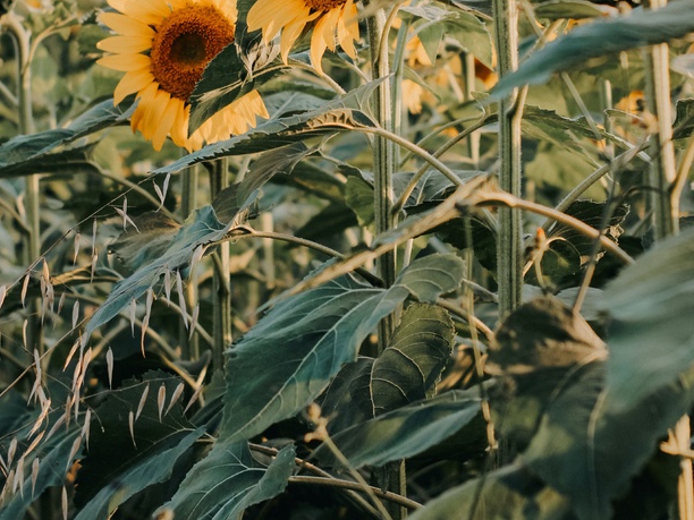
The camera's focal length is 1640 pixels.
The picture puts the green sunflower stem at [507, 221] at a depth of 155 centimeters.
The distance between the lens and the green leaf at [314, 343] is 149 centimeters.
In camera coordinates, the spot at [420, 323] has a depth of 168 centimeters.
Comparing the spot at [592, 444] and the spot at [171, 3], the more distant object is the spot at [171, 3].
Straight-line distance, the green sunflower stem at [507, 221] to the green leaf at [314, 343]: 22 centimeters.
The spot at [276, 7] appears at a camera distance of 183 centimeters.
